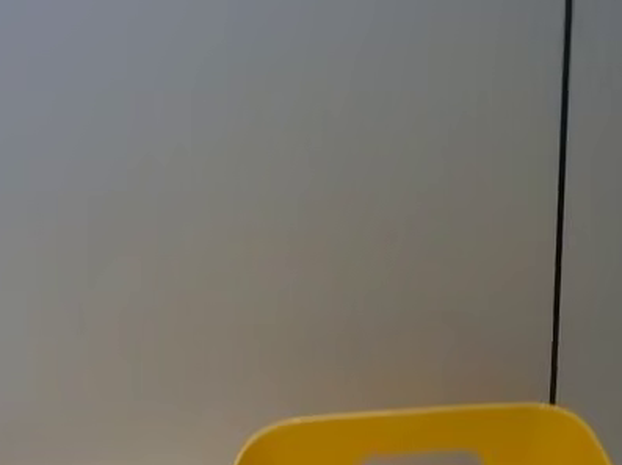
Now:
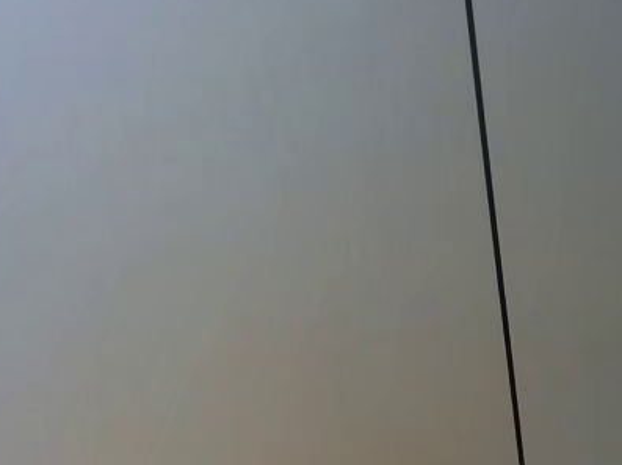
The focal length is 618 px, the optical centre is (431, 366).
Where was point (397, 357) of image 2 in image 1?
[427, 201]
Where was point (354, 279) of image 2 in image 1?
[386, 96]
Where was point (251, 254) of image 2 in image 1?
[261, 50]
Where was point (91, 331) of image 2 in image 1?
[58, 134]
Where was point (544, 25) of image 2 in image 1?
out of view
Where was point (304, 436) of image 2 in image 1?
[311, 286]
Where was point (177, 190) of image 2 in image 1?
out of view
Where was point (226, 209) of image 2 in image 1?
out of view
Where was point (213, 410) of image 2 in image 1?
[207, 247]
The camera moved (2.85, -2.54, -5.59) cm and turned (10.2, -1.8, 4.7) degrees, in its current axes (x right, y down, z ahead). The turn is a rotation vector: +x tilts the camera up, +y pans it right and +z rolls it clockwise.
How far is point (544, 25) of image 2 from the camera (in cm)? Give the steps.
In image 1: out of view, so can't triangulate
Depth ≈ 36.6 cm
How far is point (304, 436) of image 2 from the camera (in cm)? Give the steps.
In image 1: (311, 286)
Lens distortion: small
Corrected for the turn = (311, 286) rotated by (-10.2, 1.8, -4.7) degrees = (330, 406)
Shift in y = 406 - 436 = -30 px
Pixels from centre = 406 - 366 = 40 px
Depth = (focal length * move down - pixels from centre * move ahead) / shift = (618 * (-2.54) - 40 * (-5.59)) / (-30) = (-1569.72 - (-223.6)) / (-30) = -1346.12 / (-30) = 44.9 cm
